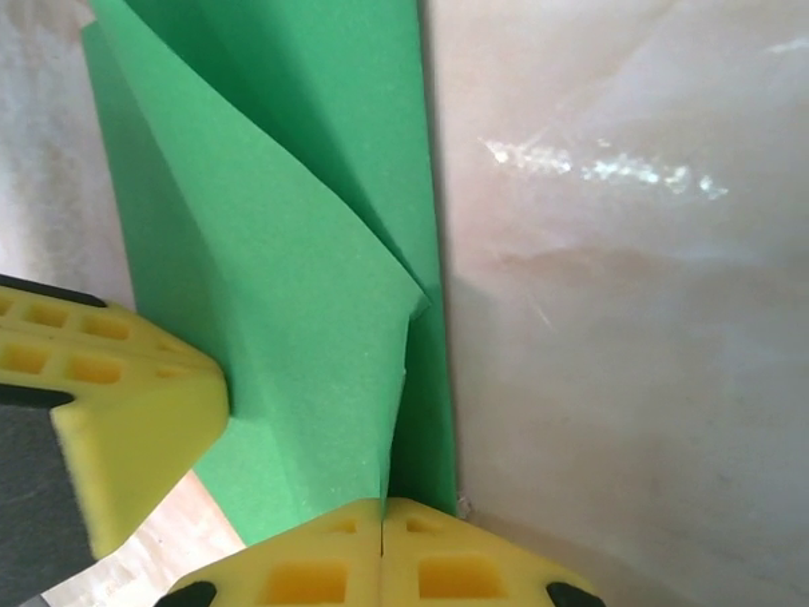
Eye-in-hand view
[request] How far are the gripper fingertips from the paper @ (288,257) (cm)? Use a full sentence.
[reply] Distance from the claw tips to the paper @ (288,257) is estimated at 5.1 cm.
